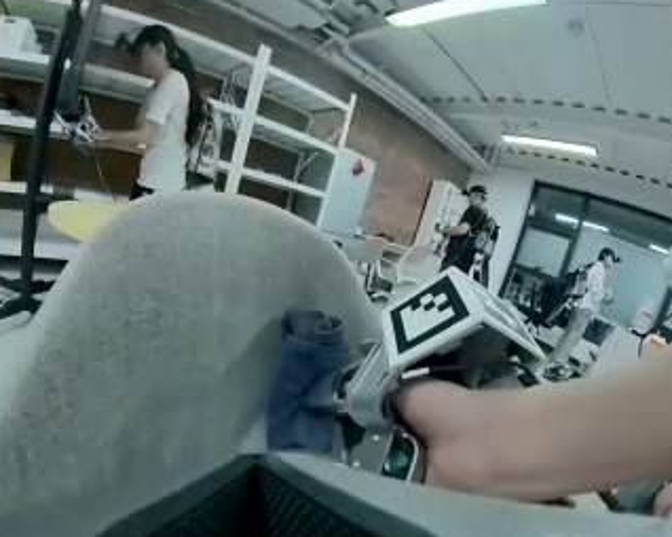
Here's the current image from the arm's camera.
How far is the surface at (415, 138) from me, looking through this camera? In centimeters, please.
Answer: 446.3 centimeters
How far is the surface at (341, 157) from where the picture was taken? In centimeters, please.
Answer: 291.4 centimeters
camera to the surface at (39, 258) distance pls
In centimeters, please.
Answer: 168.5 centimeters
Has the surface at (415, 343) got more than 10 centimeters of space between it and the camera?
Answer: yes
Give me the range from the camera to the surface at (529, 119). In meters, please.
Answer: 3.463 meters
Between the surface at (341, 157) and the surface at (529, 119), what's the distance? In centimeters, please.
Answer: 236.7 centimeters
